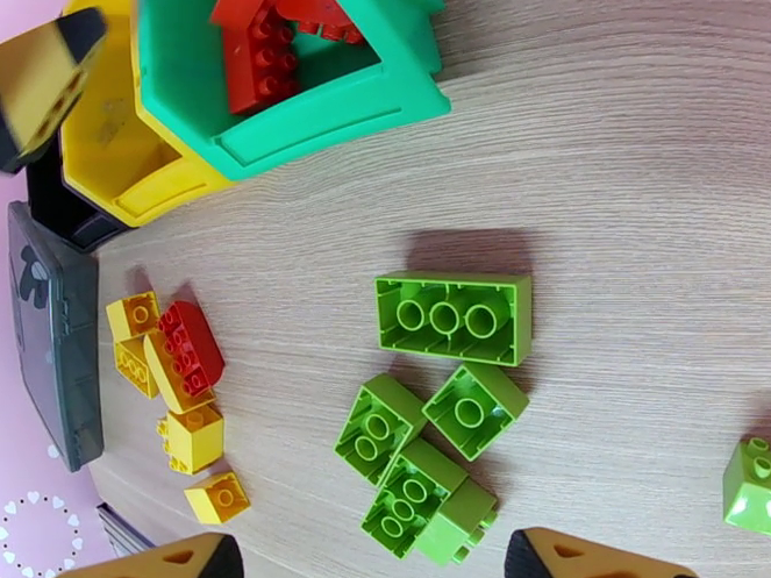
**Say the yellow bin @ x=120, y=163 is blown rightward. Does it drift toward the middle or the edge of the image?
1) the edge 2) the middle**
2)

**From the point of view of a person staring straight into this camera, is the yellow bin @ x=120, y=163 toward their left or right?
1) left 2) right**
2)

